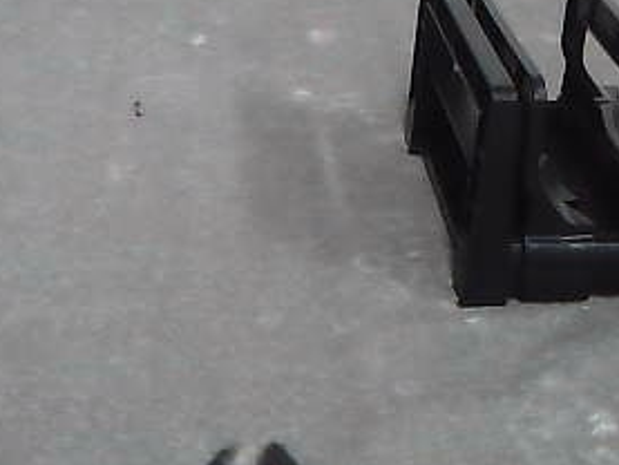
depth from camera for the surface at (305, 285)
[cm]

35.1

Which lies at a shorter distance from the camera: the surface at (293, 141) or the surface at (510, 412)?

surface at (510, 412)

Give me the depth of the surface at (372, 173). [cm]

42.0

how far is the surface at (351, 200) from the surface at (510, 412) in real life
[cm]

12.5

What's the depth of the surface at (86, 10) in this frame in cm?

56.3

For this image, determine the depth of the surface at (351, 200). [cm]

40.0

